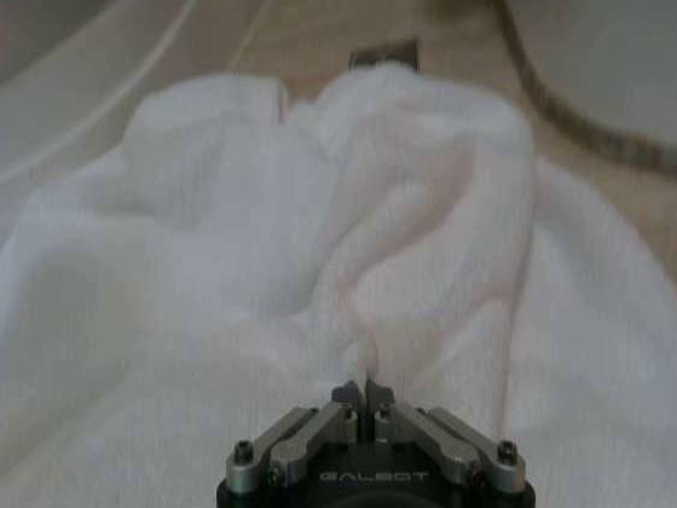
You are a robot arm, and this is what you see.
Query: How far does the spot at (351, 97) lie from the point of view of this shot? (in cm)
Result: Somewhere near 34.2 cm.
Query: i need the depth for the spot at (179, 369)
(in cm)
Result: The camera is 28.6 cm from the spot at (179, 369).
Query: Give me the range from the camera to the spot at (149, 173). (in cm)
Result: Depth: 39.1 cm.
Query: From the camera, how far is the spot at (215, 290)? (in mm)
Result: Maybe 311 mm.
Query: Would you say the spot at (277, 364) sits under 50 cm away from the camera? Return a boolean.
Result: True
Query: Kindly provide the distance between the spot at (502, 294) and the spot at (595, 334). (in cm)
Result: Roughly 6.0 cm.
